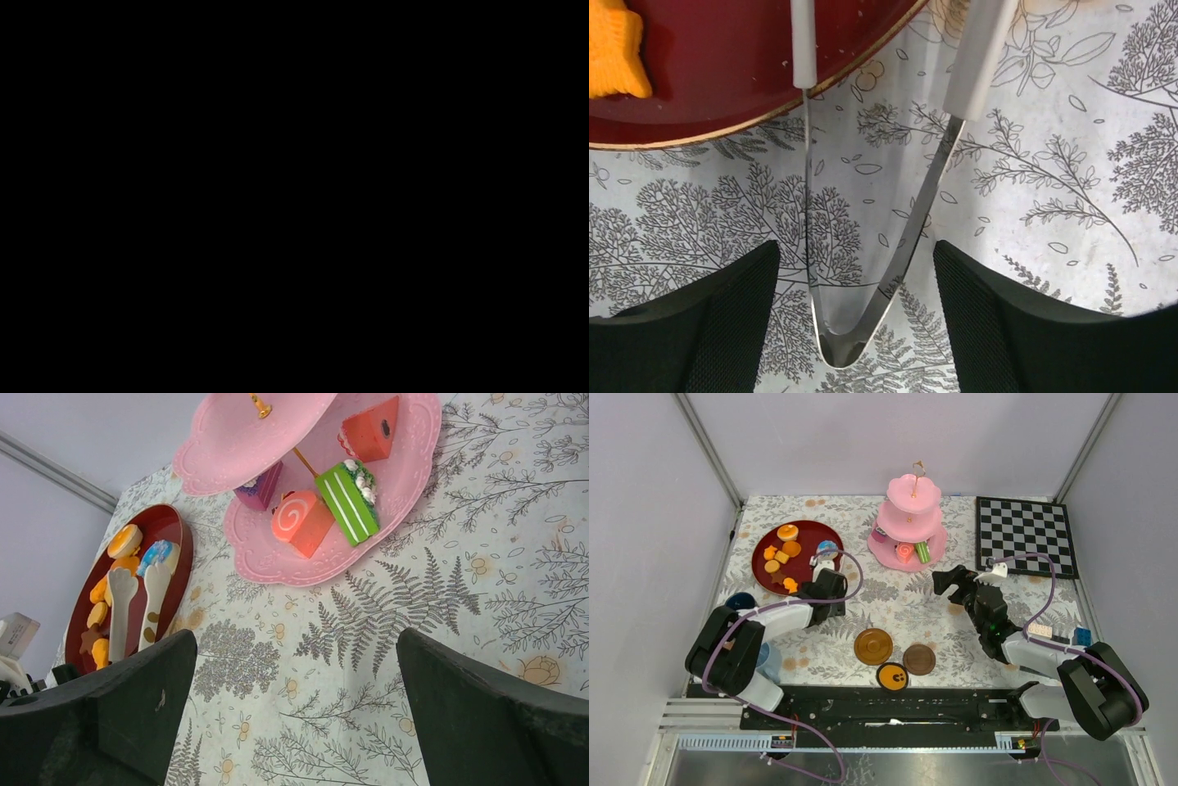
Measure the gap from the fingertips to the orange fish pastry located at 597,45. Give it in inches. 5.1
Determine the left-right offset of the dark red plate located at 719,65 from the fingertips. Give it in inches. left by 2.3
